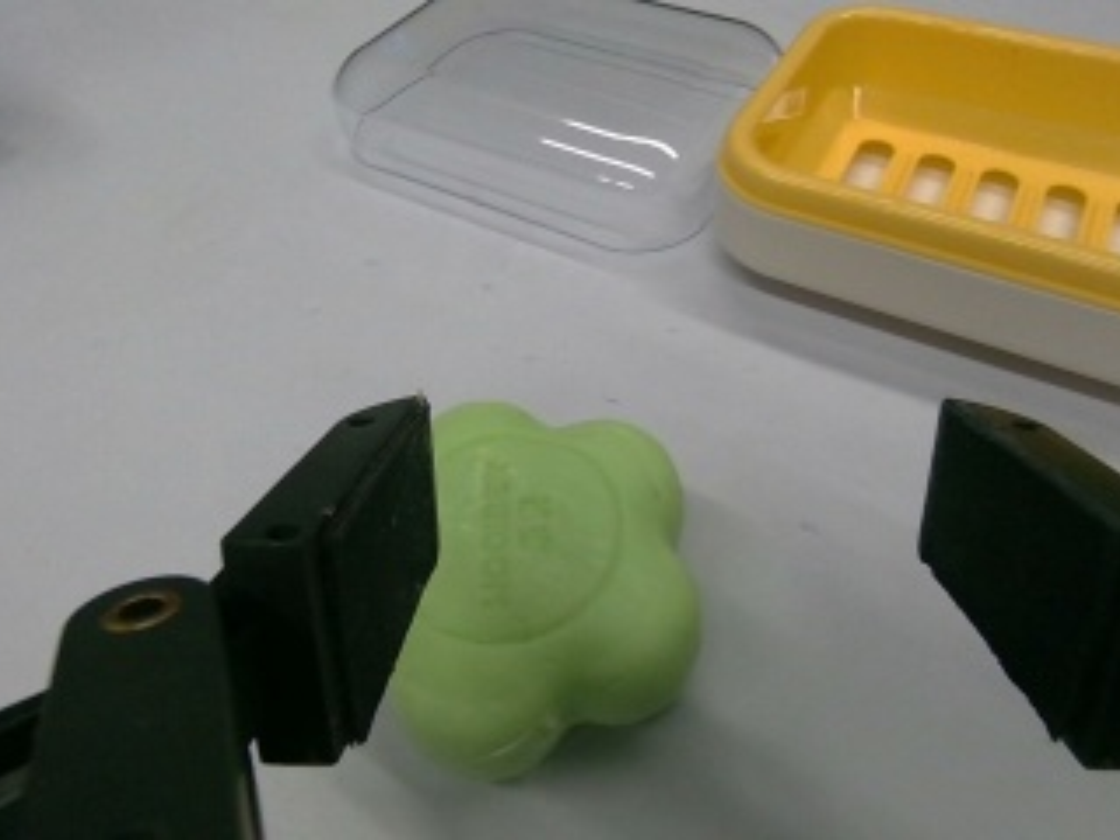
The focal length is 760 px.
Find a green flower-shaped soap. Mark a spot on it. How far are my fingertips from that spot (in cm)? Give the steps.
Where the fingertips would meet: at (674, 464), depth: about 11.2 cm
Green flower-shaped soap: at (554, 579), depth: about 11.7 cm
Forward = object depth - fingertip depth = 11.7 - 11.2 = 0.5 cm
Right of the fingertips: about -1.8 cm
Down from the fingertips: about 1.8 cm
Distance = sqrt(forward^2 + right^2 + down^2) = sqrt(0.5^2 + (-1.8)^2 + 1.8^2) = 2.6 cm
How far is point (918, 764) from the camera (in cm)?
13.1
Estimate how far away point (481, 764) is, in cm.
11.3
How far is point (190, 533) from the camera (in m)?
0.167
